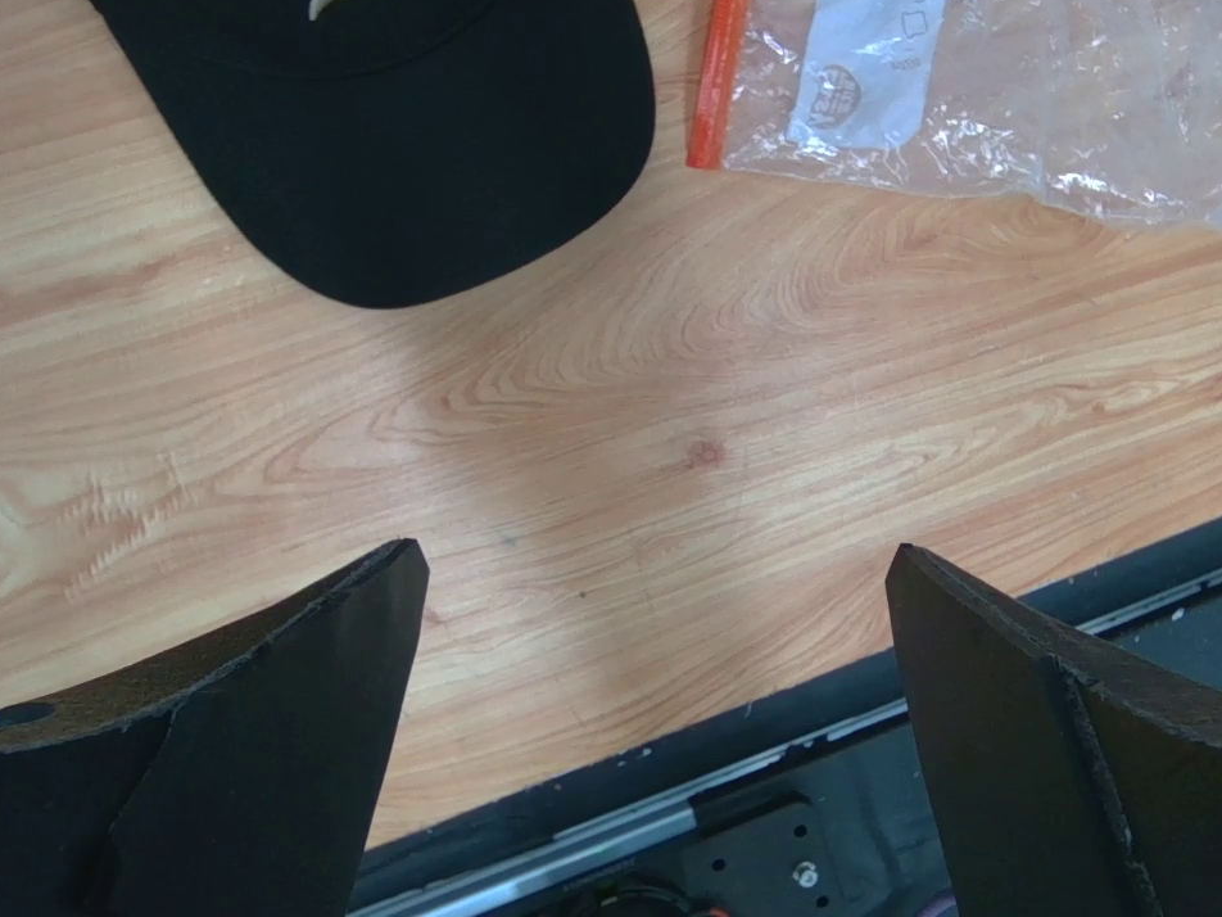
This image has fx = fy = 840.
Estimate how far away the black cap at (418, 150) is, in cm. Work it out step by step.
True size ≈ 16.3 cm
Endpoints: (184, 150), (647, 150)
Size in pixels = 647 − 184 = 463 px
Distance = focal length × true size / size in pixels = 840 × 16.3 / 463 = 29.6 cm
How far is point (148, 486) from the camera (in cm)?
31.3
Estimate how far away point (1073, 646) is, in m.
0.10
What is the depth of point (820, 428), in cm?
35.8
